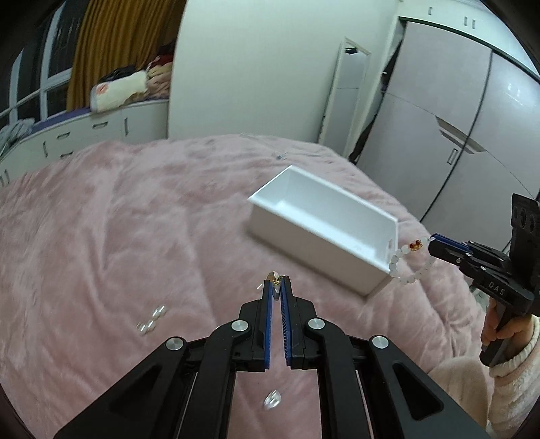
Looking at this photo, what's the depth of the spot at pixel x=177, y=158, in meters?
Looks like 0.567 meters.

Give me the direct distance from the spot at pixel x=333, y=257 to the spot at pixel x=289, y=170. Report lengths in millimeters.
My estimate is 236 millimeters.

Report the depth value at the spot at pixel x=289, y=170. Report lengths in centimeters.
It's roughly 47.7 centimeters from the lens.

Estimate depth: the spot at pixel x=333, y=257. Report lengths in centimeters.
35.6 centimeters from the camera.

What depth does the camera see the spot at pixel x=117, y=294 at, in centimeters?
23.5 centimeters, roughly.

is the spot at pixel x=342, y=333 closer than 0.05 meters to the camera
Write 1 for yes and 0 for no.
0

